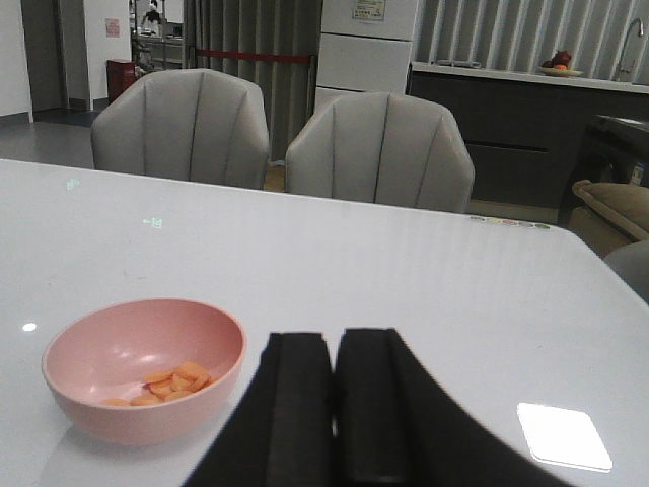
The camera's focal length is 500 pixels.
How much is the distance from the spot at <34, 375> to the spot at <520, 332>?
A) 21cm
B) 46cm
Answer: B)
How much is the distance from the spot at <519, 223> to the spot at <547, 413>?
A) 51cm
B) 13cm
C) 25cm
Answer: A)
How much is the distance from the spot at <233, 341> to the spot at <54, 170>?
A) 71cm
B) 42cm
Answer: A)
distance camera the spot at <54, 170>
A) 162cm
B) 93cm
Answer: B)
